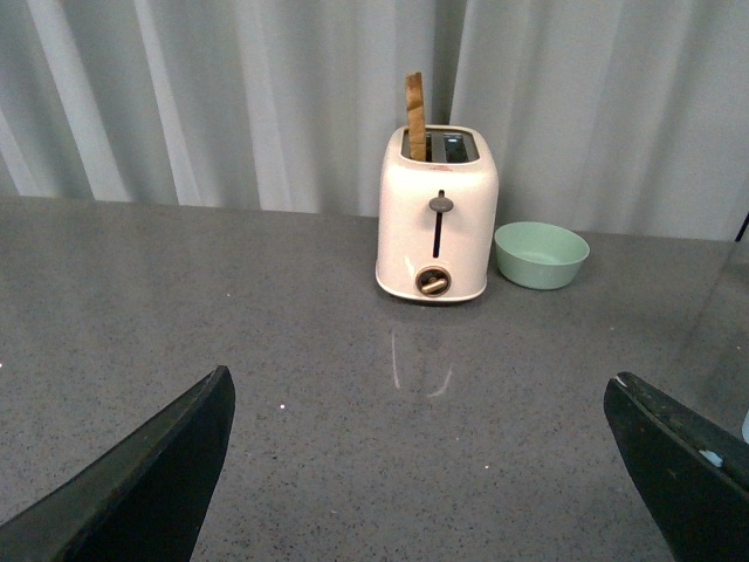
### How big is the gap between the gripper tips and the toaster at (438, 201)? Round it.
about 0.38 m

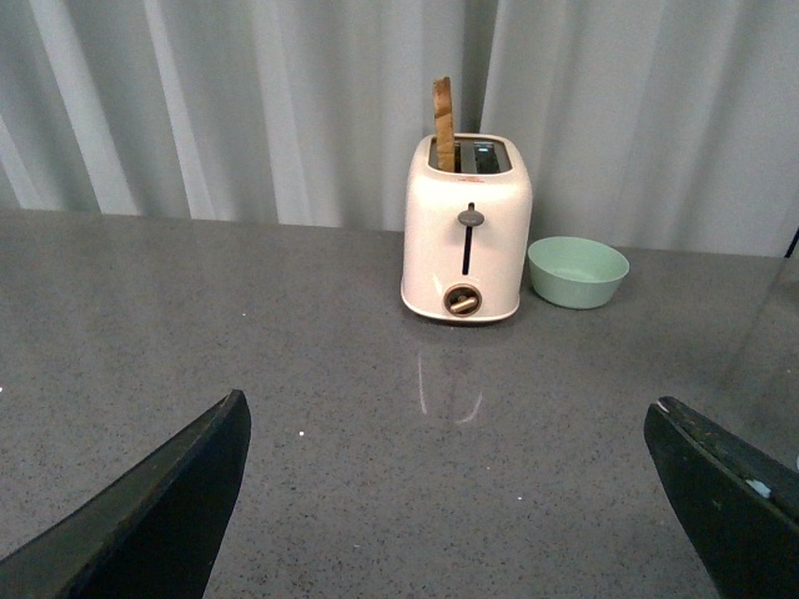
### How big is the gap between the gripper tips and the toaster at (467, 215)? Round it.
about 0.38 m

